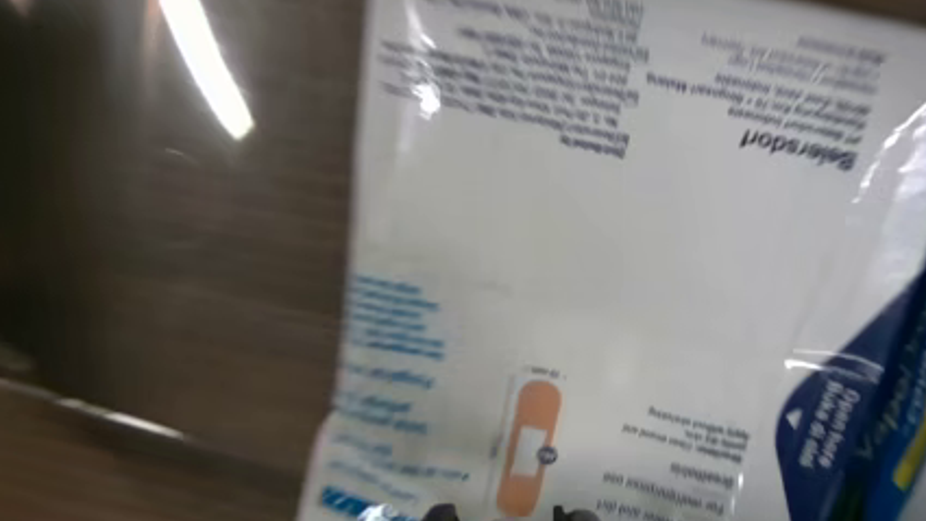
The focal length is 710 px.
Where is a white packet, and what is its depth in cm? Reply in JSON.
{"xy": [665, 149], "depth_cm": 9.6}
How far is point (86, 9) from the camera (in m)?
0.138
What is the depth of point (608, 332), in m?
0.104
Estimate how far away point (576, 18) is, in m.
0.092
